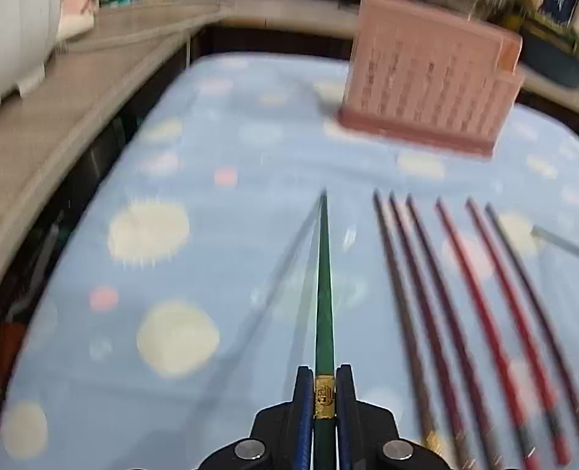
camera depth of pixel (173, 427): 6.5 inches
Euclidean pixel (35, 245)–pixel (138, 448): 15.9 inches
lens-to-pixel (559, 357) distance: 8.2 inches
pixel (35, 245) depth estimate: 17.1 inches
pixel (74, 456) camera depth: 5.7 inches
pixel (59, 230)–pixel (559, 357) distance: 22.2 inches
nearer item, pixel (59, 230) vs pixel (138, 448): pixel (138, 448)
